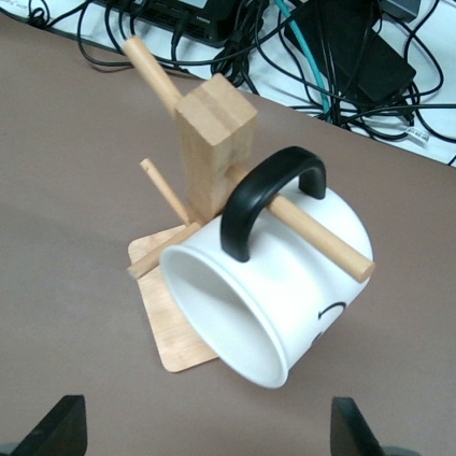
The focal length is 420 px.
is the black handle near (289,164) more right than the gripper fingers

yep

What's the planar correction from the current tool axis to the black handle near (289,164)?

right: 3.4 centimetres / up: 10.3 centimetres

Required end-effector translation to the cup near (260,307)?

right: 2.2 centimetres / up: 4.0 centimetres / forward: 2.7 centimetres

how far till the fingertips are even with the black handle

around 2.8 centimetres

